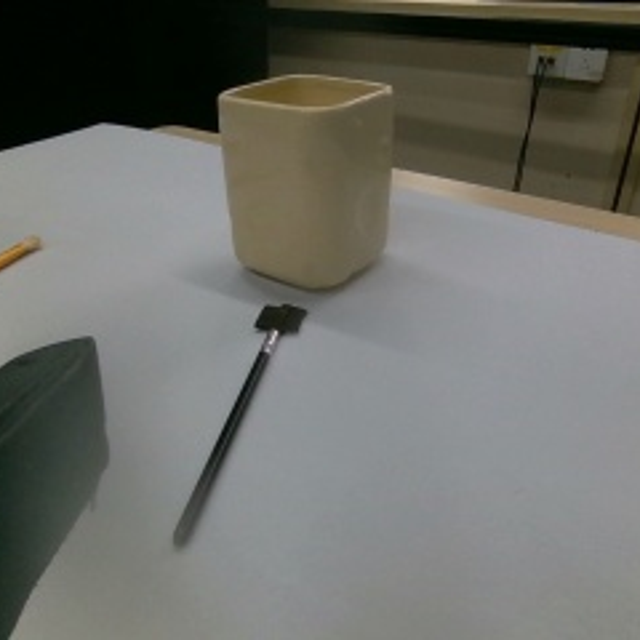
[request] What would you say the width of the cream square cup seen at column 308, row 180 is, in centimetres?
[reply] Roughly 10 centimetres.
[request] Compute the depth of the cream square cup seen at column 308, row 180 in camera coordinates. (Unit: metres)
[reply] Roughly 0.31 metres.
